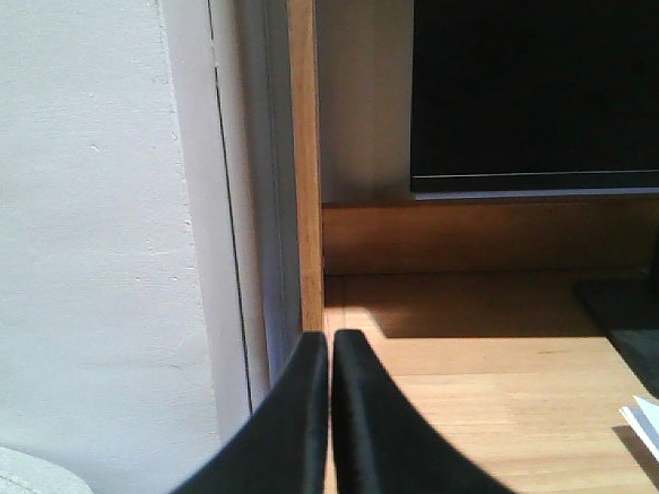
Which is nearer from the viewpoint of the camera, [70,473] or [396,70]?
[70,473]

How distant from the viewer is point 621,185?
407 millimetres

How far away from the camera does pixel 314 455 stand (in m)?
0.075

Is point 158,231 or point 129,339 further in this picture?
point 129,339

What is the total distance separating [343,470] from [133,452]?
39.5 cm

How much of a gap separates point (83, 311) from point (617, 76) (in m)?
0.391

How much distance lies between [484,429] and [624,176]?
0.205 metres

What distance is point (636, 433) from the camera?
370 millimetres

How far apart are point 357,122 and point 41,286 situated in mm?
351

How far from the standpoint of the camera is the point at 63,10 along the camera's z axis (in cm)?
30.2

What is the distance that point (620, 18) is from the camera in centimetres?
36.4

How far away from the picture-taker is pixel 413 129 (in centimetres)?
39.5

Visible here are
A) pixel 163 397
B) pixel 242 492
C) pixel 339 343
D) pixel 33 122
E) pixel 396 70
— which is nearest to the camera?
pixel 242 492

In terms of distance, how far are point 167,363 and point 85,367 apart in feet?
0.190

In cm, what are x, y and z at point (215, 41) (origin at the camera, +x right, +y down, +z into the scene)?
(-8.2, -14.8, 40.2)

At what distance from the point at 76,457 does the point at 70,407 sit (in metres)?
0.046

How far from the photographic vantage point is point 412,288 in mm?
589

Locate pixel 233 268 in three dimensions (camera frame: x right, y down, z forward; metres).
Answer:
(-0.081, 0.018, 0.470)

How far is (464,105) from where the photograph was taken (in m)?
0.388

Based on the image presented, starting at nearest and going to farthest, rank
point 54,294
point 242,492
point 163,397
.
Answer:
point 242,492
point 54,294
point 163,397

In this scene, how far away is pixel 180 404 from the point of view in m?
0.413

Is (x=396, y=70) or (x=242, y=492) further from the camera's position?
(x=396, y=70)

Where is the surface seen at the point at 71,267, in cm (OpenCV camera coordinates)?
(-16.7, 1.3, 36.7)
